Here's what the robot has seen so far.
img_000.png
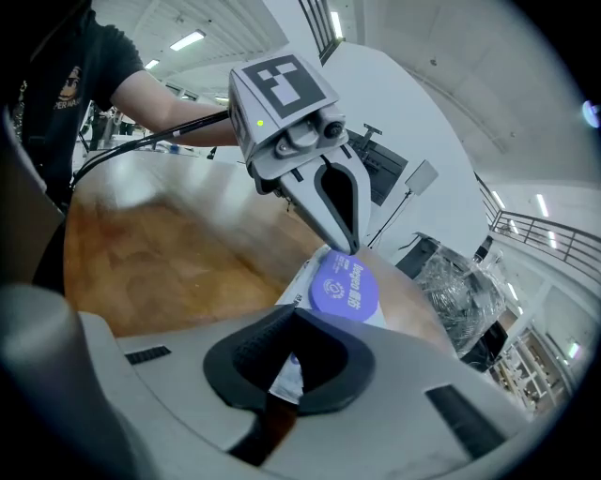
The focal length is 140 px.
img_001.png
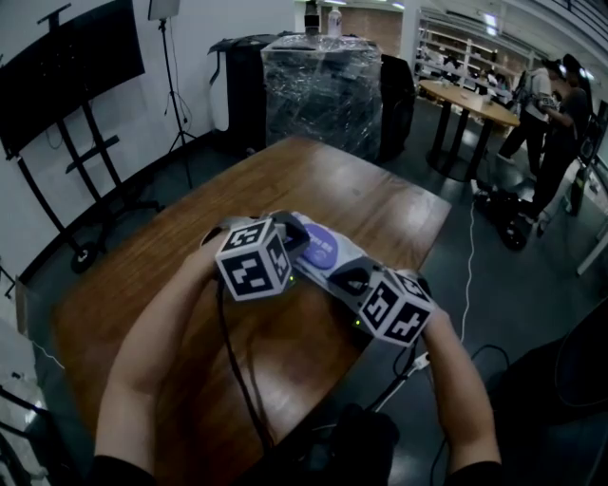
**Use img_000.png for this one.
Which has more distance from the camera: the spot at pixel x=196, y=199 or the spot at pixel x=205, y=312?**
the spot at pixel x=196, y=199

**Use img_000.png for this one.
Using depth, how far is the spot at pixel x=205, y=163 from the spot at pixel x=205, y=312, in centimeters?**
52.0 centimetres

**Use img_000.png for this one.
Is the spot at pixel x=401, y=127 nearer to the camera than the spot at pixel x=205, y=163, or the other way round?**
the spot at pixel x=205, y=163

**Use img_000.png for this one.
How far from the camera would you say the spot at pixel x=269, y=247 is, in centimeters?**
21.0 centimetres

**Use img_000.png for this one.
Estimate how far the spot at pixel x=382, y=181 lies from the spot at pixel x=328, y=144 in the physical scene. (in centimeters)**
183.4 centimetres

